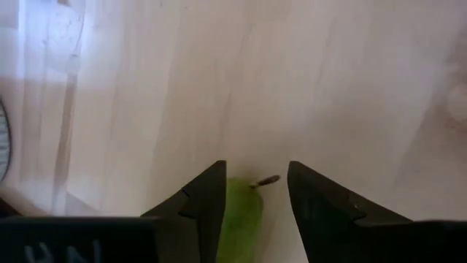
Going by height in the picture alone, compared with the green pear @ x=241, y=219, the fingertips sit higher.
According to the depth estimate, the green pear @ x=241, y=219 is 14 cm from the camera.
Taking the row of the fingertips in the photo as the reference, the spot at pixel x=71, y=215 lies below it.
